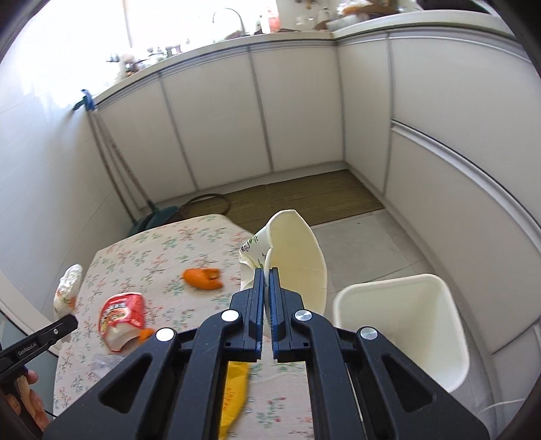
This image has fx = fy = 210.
[INFO] camera depth of the bowl @ (122, 315): 28.2 centimetres
[INFO] shallower of the white bin @ (406, 325) and the yellow packet @ (233, 393): the yellow packet
[INFO] Euclidean the larger orange peel @ (203, 278)–the yellow packet @ (233, 393): 21.3 centimetres
[INFO] closer to viewer the squashed paper cup @ (298, 257) vs the larger orange peel @ (203, 278): the squashed paper cup
[INFO] distance camera to pixel (302, 126): 91.5 centimetres
